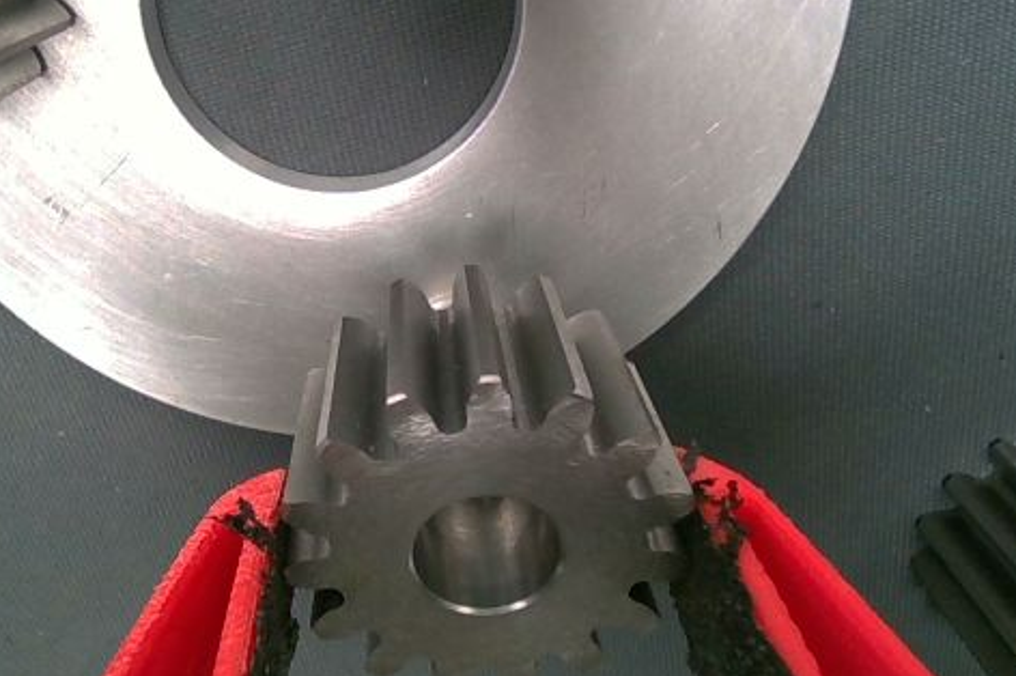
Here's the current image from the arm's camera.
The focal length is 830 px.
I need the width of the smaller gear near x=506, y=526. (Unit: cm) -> 3.9 centimeters
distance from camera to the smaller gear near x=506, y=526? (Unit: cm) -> 8.9 centimeters
